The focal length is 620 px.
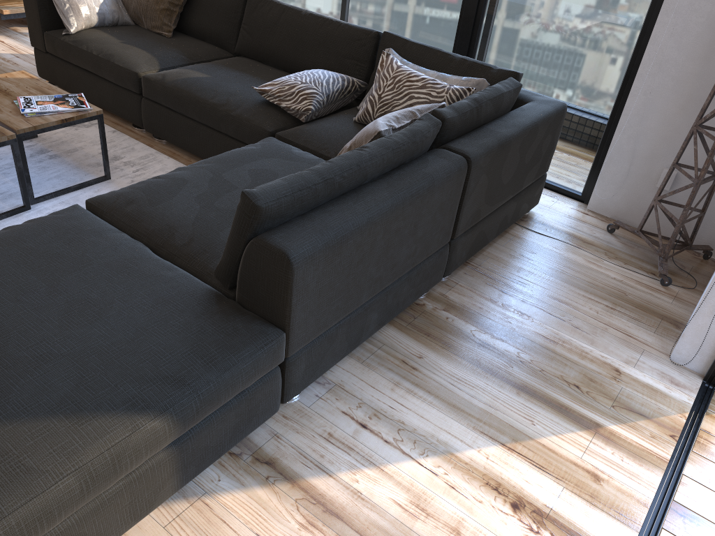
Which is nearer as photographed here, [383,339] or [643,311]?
[383,339]

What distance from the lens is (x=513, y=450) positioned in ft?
6.26

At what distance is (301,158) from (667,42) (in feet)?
5.76

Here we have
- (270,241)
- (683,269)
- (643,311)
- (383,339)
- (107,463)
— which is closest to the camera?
(107,463)

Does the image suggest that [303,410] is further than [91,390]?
Yes

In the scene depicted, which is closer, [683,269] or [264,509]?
[264,509]

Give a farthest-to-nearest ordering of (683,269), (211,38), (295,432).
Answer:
(211,38)
(683,269)
(295,432)

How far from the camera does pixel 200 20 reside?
381cm

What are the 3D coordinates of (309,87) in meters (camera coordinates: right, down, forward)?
(-0.23, -0.91, 2.95)

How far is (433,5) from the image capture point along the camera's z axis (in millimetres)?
3508

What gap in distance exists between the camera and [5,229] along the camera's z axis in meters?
1.97

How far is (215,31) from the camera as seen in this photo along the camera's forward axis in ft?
12.3

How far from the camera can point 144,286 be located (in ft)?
5.80

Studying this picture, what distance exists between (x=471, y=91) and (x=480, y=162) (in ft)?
1.77

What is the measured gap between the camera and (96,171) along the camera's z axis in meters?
3.05

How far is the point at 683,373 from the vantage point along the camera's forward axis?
2.31 metres

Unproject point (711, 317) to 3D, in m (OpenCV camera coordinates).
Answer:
(1.26, 0.14, 2.21)

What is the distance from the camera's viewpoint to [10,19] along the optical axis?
4.95 metres

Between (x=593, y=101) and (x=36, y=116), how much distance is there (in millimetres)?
2656

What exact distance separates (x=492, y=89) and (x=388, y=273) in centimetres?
102

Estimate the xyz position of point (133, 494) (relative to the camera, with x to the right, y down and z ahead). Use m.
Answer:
(-0.53, 0.51, 1.45)

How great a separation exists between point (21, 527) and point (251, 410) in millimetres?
648

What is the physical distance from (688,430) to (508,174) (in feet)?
3.96
